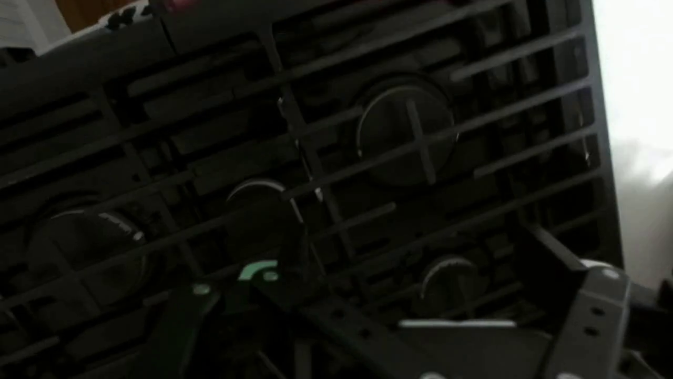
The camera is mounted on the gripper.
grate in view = YES.
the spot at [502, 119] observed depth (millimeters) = 405
